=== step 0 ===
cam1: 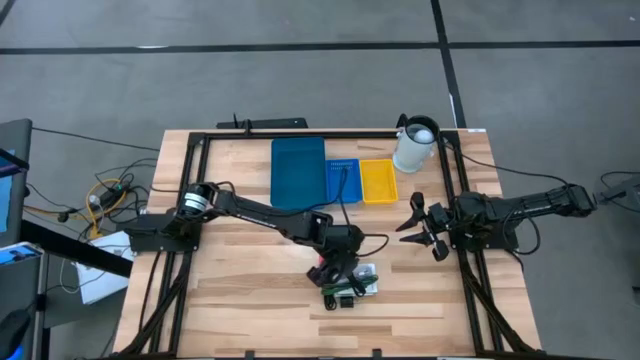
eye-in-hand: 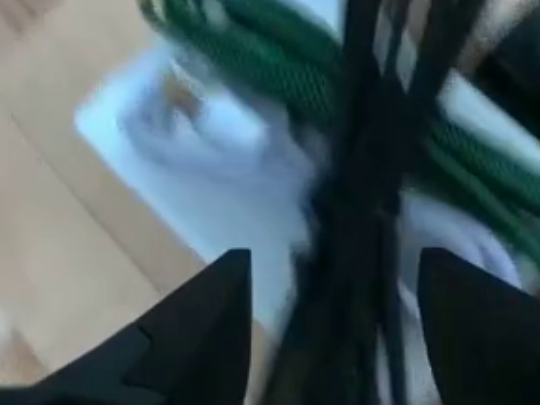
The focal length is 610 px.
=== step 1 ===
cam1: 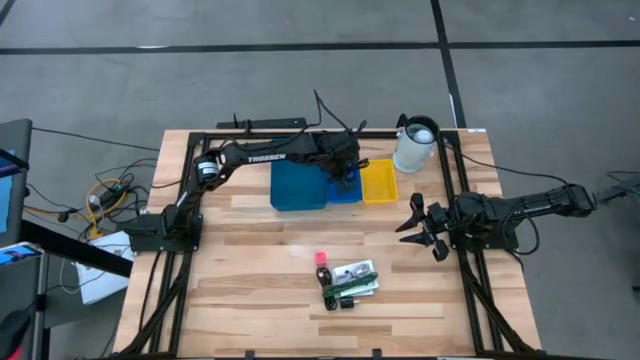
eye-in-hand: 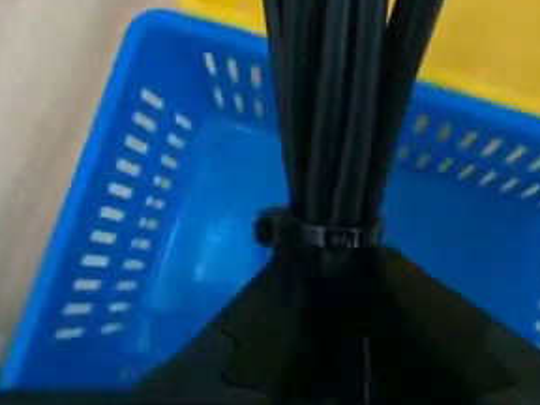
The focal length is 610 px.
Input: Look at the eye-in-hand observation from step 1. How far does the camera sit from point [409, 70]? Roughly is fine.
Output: Roughly 4 inches.
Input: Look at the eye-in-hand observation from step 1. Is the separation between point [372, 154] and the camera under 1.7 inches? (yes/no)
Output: no
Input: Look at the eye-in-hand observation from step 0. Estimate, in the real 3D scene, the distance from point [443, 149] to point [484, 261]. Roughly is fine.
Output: Around 1 inch, point to point.
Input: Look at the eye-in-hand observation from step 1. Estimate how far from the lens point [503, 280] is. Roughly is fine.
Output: The depth is 8 inches.
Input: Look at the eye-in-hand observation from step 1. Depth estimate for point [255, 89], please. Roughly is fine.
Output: Roughly 7 inches.
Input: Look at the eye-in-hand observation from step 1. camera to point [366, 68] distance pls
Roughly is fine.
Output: The camera is 4 inches from point [366, 68].
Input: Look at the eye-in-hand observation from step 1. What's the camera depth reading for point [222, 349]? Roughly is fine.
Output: Depth: 3 inches.
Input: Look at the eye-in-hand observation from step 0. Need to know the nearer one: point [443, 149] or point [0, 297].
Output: Point [443, 149] is closer.
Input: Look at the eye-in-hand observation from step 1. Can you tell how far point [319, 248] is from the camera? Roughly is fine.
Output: Point [319, 248] sits about 4 inches away.
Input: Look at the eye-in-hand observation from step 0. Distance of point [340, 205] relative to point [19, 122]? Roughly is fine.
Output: Straight line: 5 inches.
